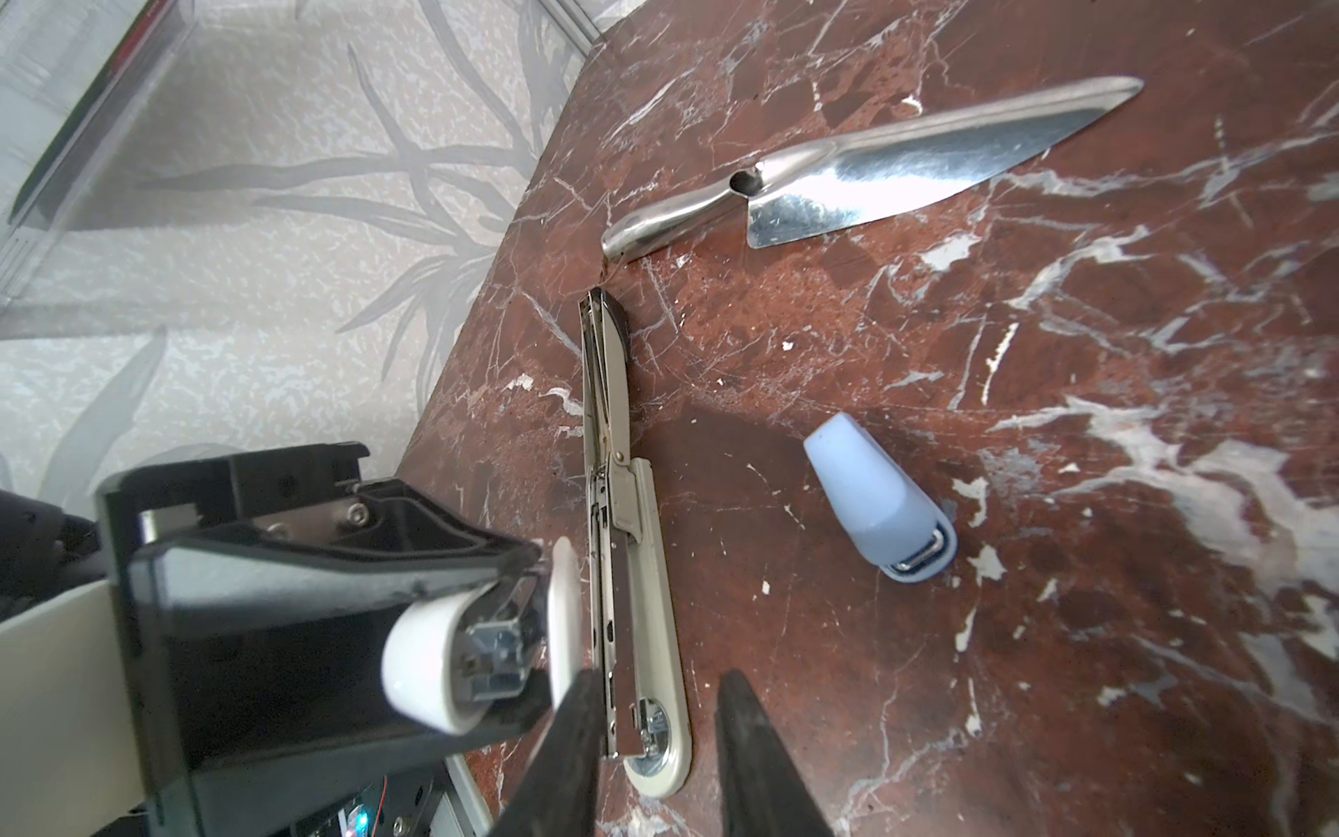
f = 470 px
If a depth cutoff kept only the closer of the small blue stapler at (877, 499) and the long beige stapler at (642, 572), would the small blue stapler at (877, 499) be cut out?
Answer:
no
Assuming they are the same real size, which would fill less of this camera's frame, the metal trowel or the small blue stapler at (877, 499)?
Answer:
the metal trowel
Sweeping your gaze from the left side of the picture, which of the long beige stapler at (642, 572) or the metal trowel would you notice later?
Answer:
the metal trowel
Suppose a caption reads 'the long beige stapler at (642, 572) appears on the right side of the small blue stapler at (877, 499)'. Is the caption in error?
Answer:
yes
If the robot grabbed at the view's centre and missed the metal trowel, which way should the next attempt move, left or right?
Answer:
right
